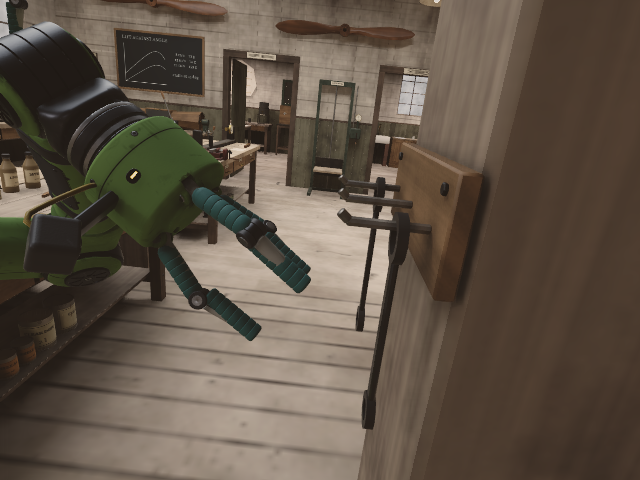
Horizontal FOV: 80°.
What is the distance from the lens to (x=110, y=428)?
1718mm

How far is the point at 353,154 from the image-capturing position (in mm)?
6993

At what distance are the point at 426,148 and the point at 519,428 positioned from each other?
26.7 cm

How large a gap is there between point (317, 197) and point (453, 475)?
6.339m

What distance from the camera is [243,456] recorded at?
1649mm

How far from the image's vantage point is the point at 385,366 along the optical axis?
49.4 centimetres

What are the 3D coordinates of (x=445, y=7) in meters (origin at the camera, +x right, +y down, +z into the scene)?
(0.127, -0.235, 0.386)

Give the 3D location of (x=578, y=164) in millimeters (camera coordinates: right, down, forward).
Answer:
(156, -46, 230)

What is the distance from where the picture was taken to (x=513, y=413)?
0.291 meters

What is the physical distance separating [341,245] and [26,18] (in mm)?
6178

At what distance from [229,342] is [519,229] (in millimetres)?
2370

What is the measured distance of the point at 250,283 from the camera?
322.3 cm

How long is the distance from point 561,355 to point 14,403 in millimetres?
2322

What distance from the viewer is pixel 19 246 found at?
0.417 metres

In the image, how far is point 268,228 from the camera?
1.035 ft

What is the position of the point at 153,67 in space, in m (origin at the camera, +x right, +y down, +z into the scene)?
(-2.921, -3.026, 6.690)

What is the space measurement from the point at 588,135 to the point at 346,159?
6.840m

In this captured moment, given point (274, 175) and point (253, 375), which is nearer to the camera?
point (253, 375)

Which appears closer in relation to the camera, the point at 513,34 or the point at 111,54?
the point at 513,34

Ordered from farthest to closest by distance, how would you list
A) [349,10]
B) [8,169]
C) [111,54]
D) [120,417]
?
[111,54], [349,10], [8,169], [120,417]

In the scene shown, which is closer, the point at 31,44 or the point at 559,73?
the point at 559,73

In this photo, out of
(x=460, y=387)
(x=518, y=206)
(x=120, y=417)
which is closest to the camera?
(x=518, y=206)

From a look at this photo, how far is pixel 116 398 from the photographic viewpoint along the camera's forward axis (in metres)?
1.887
